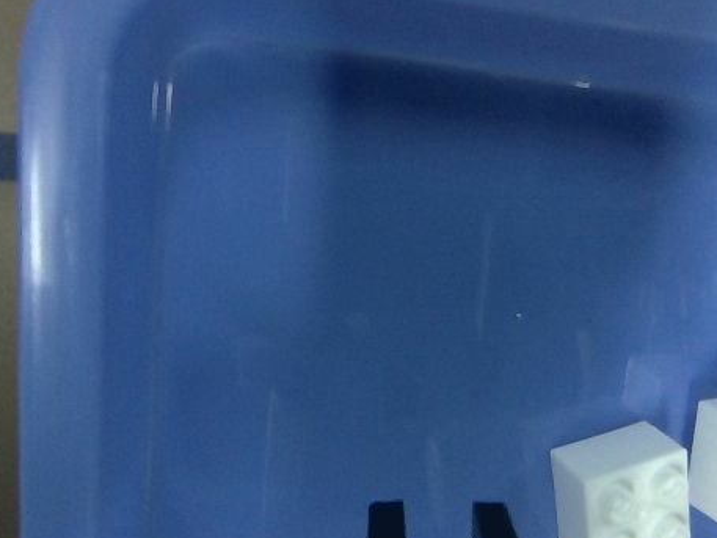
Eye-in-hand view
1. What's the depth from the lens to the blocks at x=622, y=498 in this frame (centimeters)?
Roughly 19.2 centimeters.
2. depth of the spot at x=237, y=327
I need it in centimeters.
About 17.6 centimeters from the camera.
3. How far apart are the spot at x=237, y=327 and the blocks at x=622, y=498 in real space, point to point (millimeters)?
They're about 112 millimeters apart.
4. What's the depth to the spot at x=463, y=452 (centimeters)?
Roughly 20.0 centimeters.
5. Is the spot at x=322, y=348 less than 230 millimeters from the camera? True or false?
True
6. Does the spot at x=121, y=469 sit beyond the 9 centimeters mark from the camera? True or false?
True
